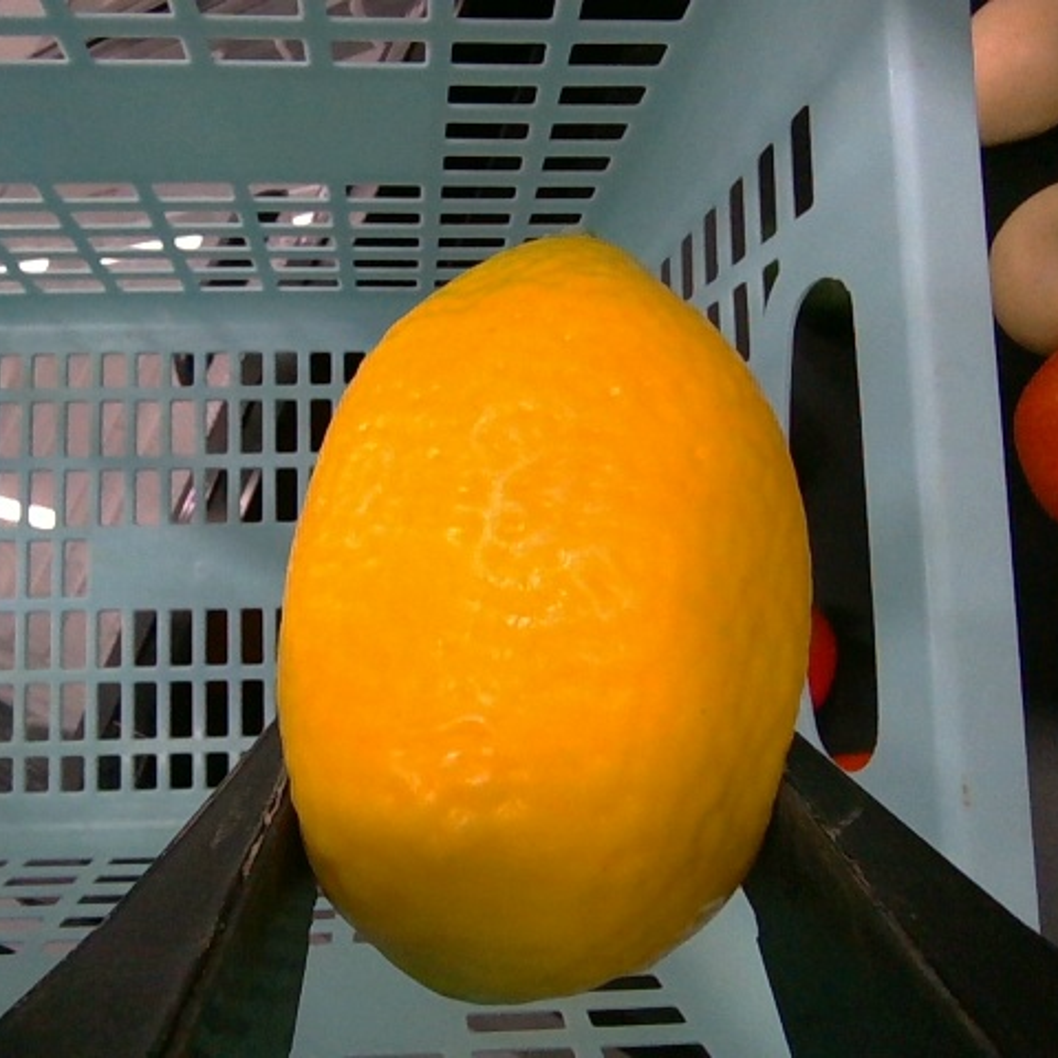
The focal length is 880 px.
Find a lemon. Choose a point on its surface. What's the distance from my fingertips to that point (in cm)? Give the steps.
Where the fingertips would meet: at (516, 736), depth ≈ 10.0 cm
Lemon: at (547, 620), depth ≈ 6.9 cm
Ahead = object depth - fingertip depth = 6.9 - 10.0 = -3.1 cm
Right of the fingertips ≈ 0.0 cm
Down from the fingertips ≈ -1.6 cm
Straight-line distance = √(ahead² + right² + down²) = √((-3.1)² + 0.0² + (-1.6)²) = 3.5 cm
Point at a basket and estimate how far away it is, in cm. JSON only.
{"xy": [889, 441], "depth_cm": 17.6}
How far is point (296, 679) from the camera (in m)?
0.077
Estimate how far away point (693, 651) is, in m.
0.070
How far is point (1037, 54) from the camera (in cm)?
44.0
